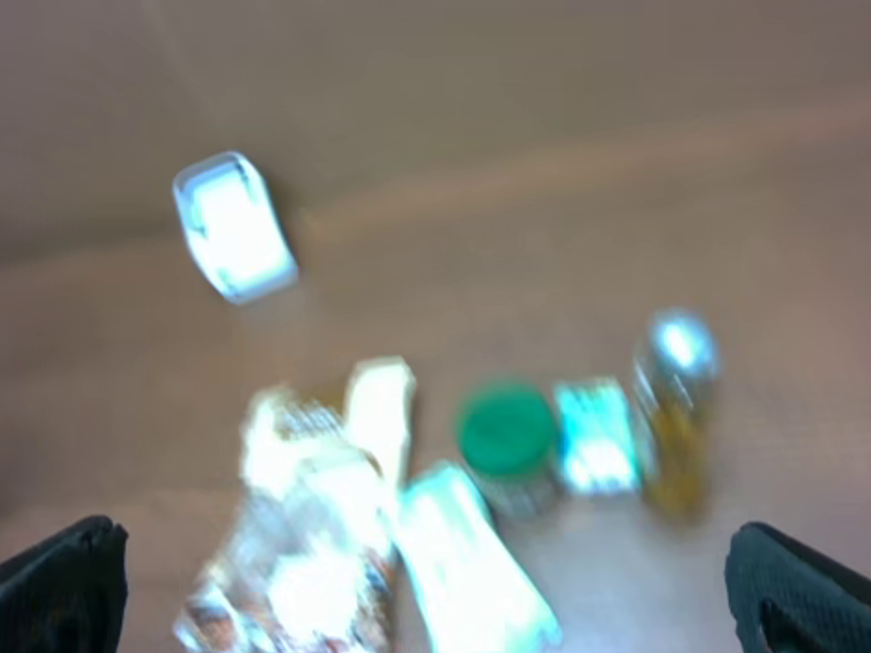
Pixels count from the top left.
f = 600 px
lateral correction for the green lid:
4 centimeters to the right
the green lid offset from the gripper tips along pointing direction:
25 centimeters
